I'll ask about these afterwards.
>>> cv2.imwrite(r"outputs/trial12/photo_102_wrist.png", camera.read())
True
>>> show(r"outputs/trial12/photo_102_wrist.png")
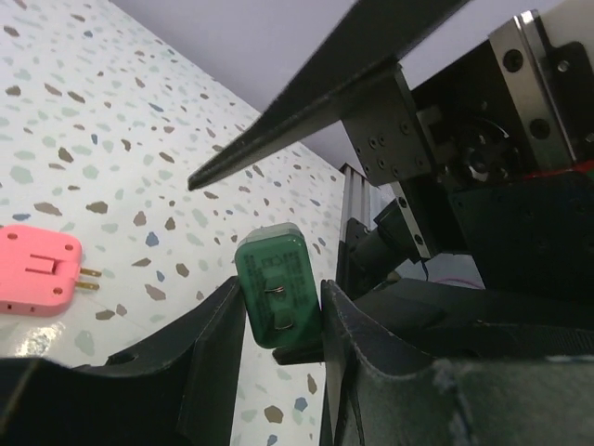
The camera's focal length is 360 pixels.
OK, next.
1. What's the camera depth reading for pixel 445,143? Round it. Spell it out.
Thirteen centimetres.
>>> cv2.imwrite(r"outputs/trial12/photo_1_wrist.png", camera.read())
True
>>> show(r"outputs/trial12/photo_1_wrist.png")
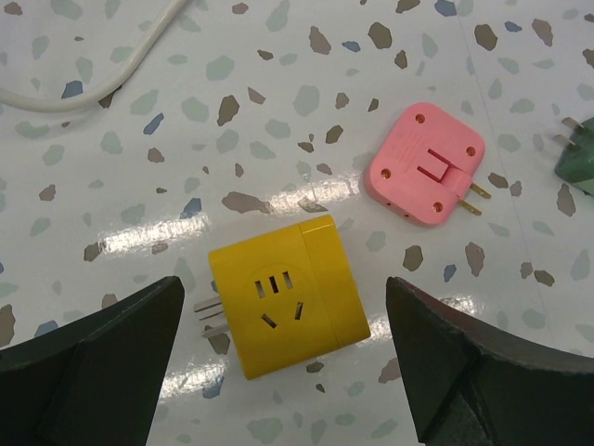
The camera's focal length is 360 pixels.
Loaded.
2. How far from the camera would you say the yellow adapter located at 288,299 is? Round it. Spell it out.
Sixteen centimetres.
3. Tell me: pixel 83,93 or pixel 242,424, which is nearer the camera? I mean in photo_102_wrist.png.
Pixel 242,424.
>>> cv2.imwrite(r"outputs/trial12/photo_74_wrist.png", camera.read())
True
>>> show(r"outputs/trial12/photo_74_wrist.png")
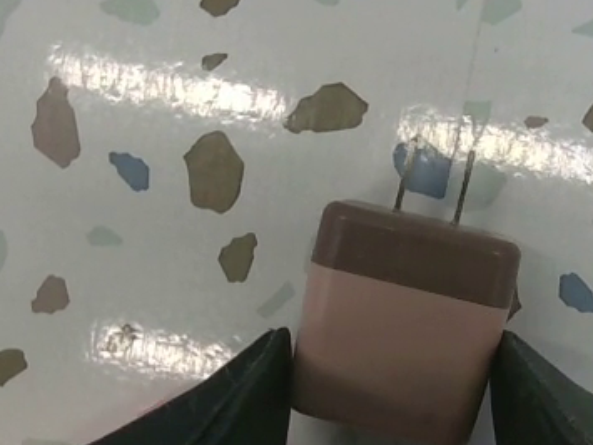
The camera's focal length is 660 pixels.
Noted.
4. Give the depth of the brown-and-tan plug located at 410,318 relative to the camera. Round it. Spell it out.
Thirteen centimetres.
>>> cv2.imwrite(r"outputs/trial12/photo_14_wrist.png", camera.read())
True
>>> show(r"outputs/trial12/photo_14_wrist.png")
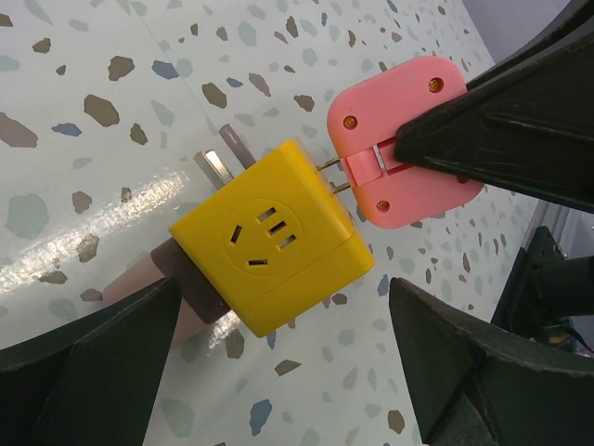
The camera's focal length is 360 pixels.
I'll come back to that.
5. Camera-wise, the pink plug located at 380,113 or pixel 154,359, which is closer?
Pixel 154,359.
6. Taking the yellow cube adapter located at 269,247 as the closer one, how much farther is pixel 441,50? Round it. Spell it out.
Thirty-two centimetres.
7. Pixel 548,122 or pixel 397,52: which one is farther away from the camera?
Pixel 397,52.
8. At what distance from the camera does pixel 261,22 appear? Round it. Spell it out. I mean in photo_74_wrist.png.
Sixteen centimetres.
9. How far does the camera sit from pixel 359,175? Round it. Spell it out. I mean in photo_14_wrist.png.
Sixteen centimetres.
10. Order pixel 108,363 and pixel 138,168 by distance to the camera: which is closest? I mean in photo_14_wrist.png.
Pixel 108,363.
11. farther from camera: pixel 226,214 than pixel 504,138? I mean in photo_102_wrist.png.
Yep.
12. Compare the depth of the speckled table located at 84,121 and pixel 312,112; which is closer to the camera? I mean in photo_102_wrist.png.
Pixel 312,112.
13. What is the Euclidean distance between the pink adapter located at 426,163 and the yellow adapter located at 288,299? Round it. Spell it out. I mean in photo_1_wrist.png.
Twelve centimetres.
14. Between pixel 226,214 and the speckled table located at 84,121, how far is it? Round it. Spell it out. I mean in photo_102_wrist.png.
Nineteen centimetres.
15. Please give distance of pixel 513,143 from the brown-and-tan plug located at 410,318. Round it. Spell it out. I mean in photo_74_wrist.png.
Five centimetres.
